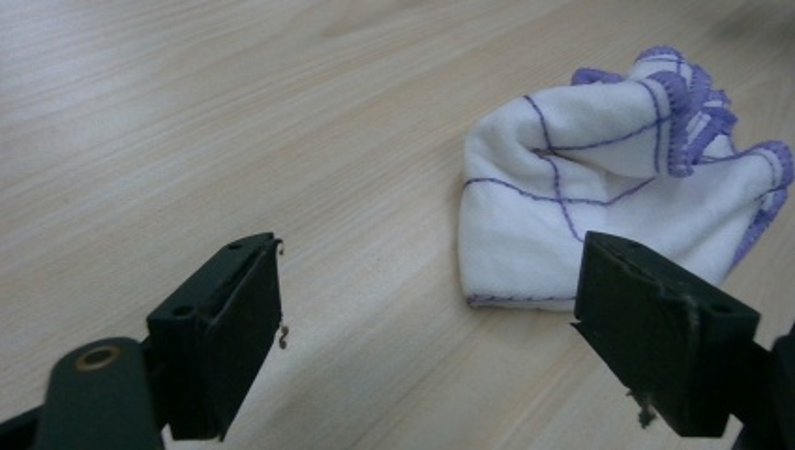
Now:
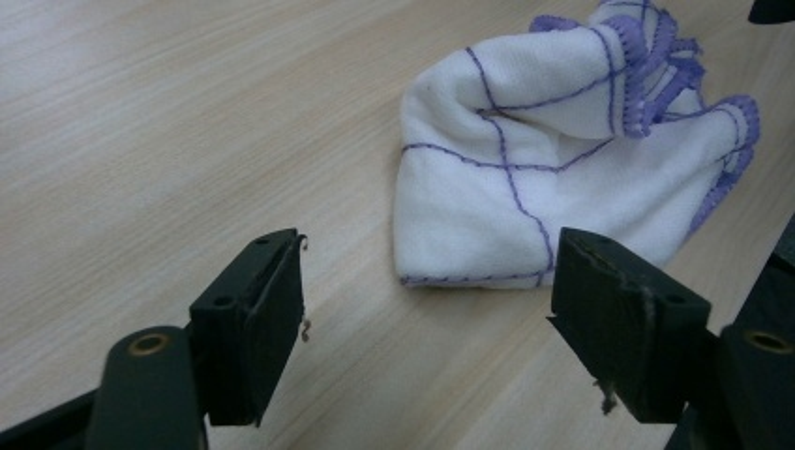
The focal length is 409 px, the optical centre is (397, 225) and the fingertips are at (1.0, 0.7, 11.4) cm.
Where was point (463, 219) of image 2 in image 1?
[527, 245]
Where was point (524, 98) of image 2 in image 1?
[578, 140]
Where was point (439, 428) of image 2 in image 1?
[508, 436]
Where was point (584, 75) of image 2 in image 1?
[634, 122]
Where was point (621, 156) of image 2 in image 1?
[664, 193]
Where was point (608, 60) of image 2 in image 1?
[655, 109]
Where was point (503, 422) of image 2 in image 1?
[565, 435]
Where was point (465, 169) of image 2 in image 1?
[524, 202]
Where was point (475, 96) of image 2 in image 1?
[534, 138]
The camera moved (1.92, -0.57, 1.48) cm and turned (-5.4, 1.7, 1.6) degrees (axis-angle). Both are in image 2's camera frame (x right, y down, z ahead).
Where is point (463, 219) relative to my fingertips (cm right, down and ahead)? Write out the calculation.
Same point in image 1: (527, 245)
Lens distortion: small
With the camera's turn undone = (527, 245) rotated by (5.4, -1.7, -1.6) degrees = (514, 203)
Parallax in x = 514 - 463 = 51 px
Pixels from centre = 514 - 397 = 117 px
Depth = (focal length * move right - pixels from centre * move ahead) / parallax = (409 * 1.92 - 117 * 1.48) / 51 = (785.28 - 173.16) / 51 = 612.12 / 51 = 12.0 cm
Right of the camera = (x - centre x) * depth / focal length = (463 - 397) * 12.0 / 409 = 1.9 cm
Down from the camera = (y - centre y) * depth / focal length = (219 - 225) * 12.0 / 409 = -0.2 cm
From the fingertips = (right, down, depth) - fingertips = (1.9, -0.2, 12.0) - (1.0, 0.7, 11.4) = (0.9, -0.9, 0.6) cm
Would closing now pinch that exact spot? maybe
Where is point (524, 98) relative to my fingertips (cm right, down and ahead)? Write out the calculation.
Same point in image 1: (578, 140)
Lens distortion: small
With the camera's turn undone = (578, 140) rotated by (5.4, -1.7, -1.6) degrees = (565, 95)
Parallax in x = 565 - 524 = 41 px
Pixels from centre = 565 - 397 = 168 px
Depth = (focal length * move right - pixels from centre * move ahead) / parallax = (409 * 1.92 - 168 * 1.48) / 41 = (785.28 - 248.64) / 41 = 536.64 / 41 = 13.1 cm
Right of the camera = (x - centre x) * depth / focal length = (524 - 397) * 13.1 / 409 = 4.1 cm
Down from the camera = (y - centre y) * depth / focal length = (98 - 225) * 13.1 / 409 = -4.1 cm
From the fingertips = (right, down, depth) - fingertips = (4.1, -4.1, 13.1) - (1.0, 0.7, 11.4) = (3.1, -4.8, 1.7) cm
Would closing now pinch that exact spot? no
